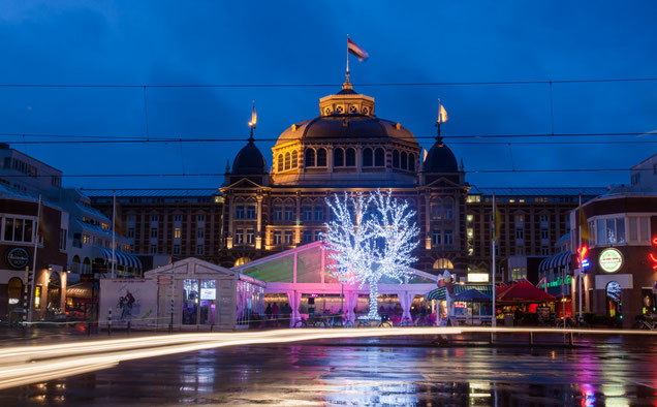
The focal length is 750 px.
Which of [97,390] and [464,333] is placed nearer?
[97,390]

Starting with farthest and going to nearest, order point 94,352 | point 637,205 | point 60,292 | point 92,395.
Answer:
point 60,292
point 637,205
point 94,352
point 92,395

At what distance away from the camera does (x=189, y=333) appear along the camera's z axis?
123 ft

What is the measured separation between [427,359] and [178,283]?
896 inches

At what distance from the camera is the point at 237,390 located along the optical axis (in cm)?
1499

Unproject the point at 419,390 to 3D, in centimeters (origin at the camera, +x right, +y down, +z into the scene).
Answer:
(184, 377, 1502)

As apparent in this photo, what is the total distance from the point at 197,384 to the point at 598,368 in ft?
36.2

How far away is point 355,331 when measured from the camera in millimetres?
39312

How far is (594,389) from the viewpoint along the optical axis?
15383 mm

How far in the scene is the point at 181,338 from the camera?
101 feet

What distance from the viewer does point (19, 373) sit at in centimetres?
1650

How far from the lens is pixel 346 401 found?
13461 millimetres

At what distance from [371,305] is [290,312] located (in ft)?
33.1

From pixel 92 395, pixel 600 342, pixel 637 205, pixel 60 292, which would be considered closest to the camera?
pixel 92 395

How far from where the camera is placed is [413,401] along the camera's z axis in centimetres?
1360

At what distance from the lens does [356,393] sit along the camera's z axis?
14.6 meters

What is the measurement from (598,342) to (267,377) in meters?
20.9

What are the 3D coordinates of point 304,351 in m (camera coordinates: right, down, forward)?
(-0.85, 5.22, 26.31)

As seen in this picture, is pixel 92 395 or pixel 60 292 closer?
pixel 92 395

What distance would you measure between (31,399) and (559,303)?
66.5 m

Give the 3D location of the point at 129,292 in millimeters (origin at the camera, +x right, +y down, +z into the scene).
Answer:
(-11353, 5101, 42688)

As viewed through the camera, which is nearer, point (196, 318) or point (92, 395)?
point (92, 395)

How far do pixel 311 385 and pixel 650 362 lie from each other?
1206cm
